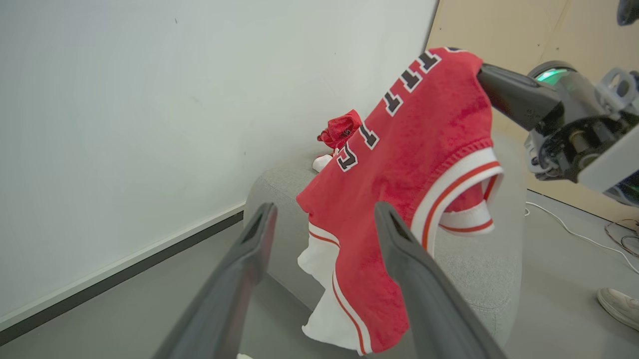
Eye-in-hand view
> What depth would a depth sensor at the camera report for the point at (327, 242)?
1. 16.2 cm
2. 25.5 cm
2
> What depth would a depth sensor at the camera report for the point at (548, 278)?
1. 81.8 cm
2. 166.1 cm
1
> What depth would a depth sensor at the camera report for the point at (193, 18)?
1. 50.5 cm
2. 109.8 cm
1
